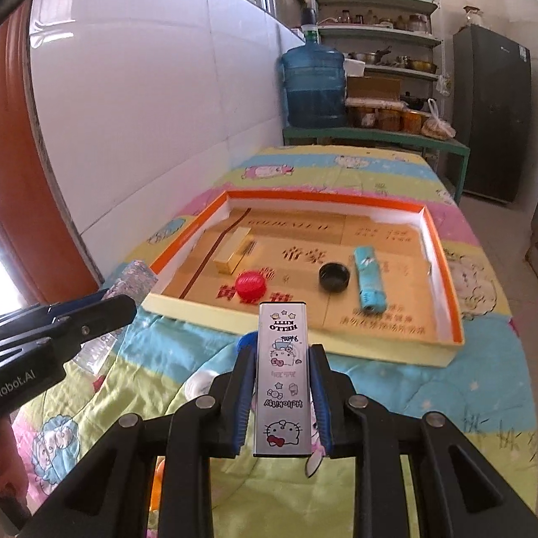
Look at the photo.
[request] If the red cap at [251, 287] is dragged toward the black cap at [333, 275], which side of the red cap at [251, 287] trails, right or left?
[reply] left
[request] To approach the red cap at [251, 287] from the side facing the black cap at [333, 275], do I come in from the right or left, in the camera view?
[reply] right
